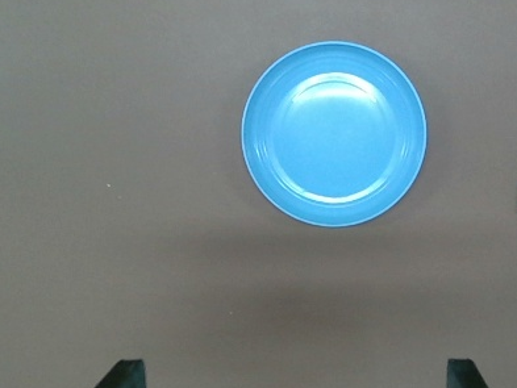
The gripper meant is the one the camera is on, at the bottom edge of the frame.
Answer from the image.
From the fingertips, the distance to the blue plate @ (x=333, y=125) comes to 41 cm.
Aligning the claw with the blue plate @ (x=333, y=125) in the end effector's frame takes 1 cm right and 8 cm up.
